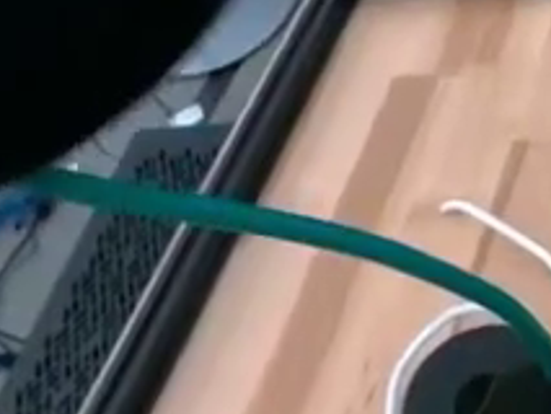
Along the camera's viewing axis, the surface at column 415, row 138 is 458 mm out.
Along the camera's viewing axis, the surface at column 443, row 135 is 450 mm out.
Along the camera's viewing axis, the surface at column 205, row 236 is 458 mm out.
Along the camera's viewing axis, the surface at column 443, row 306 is 382 mm out.
